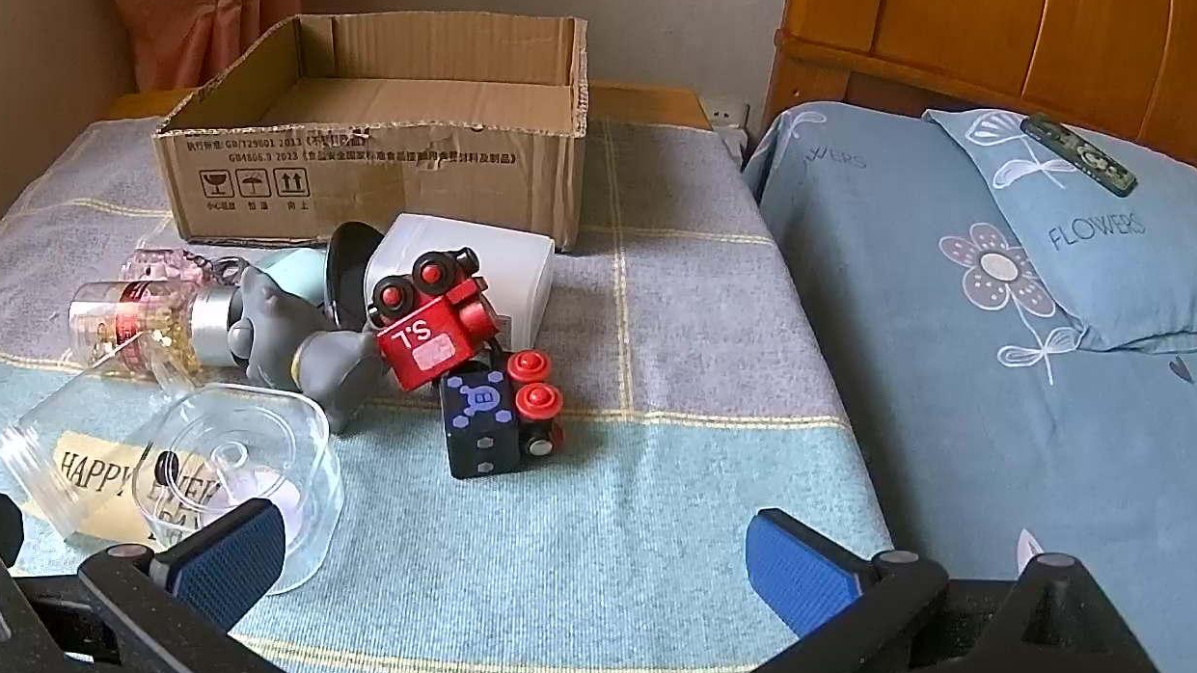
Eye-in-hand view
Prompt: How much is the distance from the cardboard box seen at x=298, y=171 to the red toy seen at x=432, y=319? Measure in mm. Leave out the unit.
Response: 145

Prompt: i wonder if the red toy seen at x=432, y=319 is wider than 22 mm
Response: Yes.

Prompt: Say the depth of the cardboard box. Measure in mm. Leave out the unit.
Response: 382

